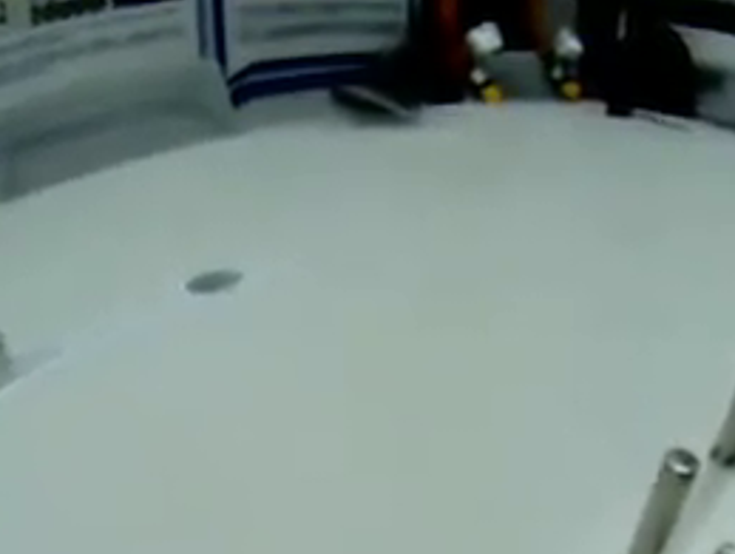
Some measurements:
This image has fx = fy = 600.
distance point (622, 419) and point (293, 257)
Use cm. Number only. 27.6
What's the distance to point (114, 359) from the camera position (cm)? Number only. 33.3
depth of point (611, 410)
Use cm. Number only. 27.2
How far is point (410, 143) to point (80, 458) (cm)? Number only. 71.9
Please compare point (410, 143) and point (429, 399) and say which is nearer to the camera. point (429, 399)
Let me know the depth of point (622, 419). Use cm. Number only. 26.6
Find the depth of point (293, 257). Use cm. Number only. 46.1
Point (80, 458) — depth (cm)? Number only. 25.2
